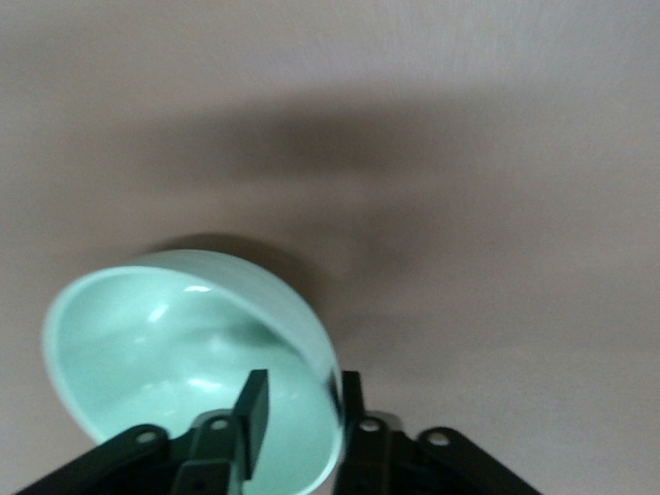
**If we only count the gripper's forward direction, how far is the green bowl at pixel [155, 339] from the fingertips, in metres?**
0.026

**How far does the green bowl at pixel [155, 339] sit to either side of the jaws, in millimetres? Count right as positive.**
-73

